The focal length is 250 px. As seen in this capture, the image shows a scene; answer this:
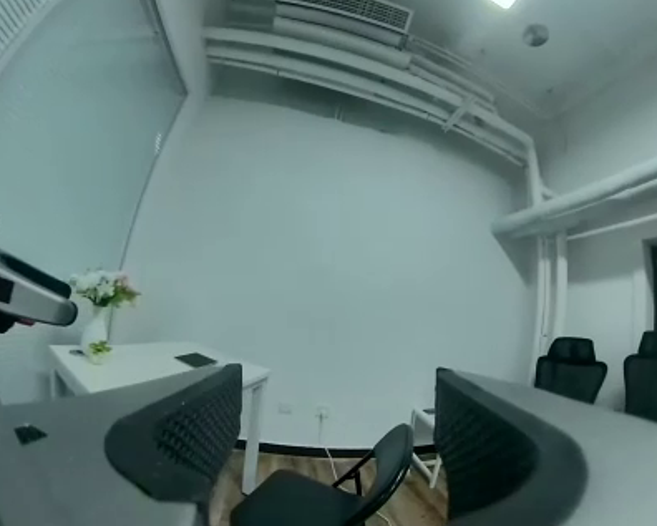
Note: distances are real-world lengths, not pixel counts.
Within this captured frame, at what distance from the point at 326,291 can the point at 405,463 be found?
4.142ft

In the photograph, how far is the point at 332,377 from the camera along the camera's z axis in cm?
169.0

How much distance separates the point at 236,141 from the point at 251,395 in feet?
6.113

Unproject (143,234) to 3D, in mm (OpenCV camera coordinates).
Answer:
(-1186, -164, 1393)

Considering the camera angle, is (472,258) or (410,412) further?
(472,258)

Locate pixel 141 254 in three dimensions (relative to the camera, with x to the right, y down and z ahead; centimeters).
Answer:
(-121.7, -3.8, 142.3)

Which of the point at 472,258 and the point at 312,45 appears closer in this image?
the point at 312,45

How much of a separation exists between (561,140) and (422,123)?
4.486 ft

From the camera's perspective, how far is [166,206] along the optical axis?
160.8 centimetres

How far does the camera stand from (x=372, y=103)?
2019 mm

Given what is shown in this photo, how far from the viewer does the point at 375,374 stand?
5.722 feet

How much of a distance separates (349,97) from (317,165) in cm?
80.5

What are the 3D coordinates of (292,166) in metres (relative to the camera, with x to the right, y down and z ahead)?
(-0.277, -0.732, 1.811)

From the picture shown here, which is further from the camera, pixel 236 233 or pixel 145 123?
pixel 236 233

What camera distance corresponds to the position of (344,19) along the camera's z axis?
121.8 centimetres

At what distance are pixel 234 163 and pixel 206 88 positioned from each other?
72.1 cm

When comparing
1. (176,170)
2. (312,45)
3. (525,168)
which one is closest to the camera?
(312,45)

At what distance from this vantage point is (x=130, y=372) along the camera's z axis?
737 mm

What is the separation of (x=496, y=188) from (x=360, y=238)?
1619mm

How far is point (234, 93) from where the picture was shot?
5.890ft

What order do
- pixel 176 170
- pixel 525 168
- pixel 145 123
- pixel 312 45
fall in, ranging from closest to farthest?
1. pixel 145 123
2. pixel 312 45
3. pixel 176 170
4. pixel 525 168

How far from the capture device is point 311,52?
1.395 meters

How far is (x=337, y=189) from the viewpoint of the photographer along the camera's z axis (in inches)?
72.91
